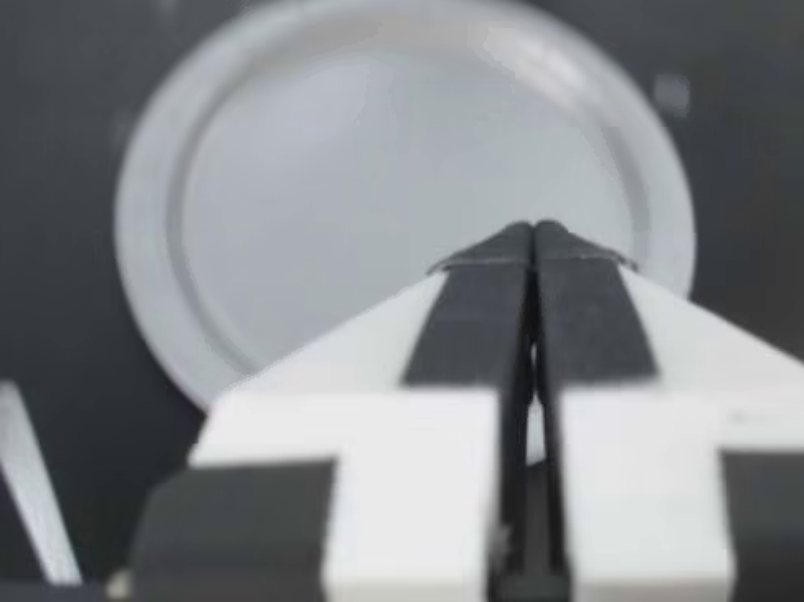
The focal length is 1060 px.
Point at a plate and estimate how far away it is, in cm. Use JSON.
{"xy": [359, 127], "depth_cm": 50.7}
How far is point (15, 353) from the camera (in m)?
0.427
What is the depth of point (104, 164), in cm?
47.5
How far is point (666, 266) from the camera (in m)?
0.492
